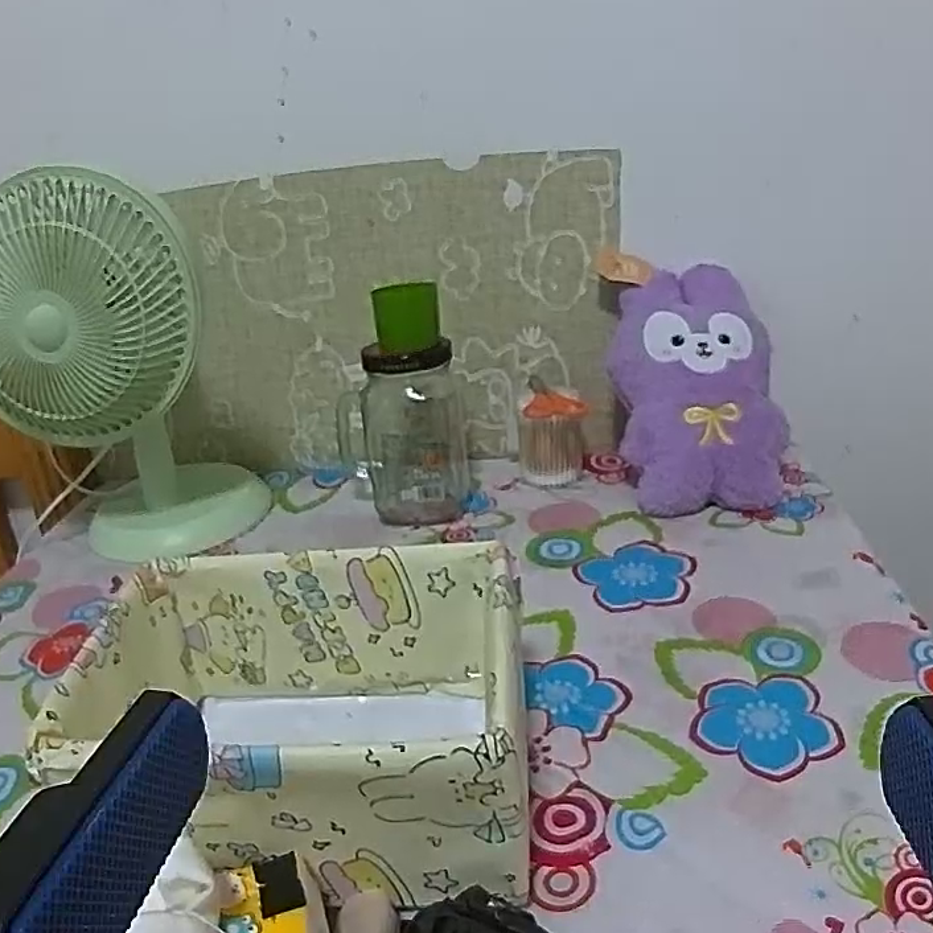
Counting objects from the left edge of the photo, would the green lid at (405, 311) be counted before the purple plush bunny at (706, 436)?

yes

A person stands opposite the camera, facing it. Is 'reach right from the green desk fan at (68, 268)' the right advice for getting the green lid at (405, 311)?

no

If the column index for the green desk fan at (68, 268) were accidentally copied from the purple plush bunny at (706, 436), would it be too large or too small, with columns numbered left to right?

too large

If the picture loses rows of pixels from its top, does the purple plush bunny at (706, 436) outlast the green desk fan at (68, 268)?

yes

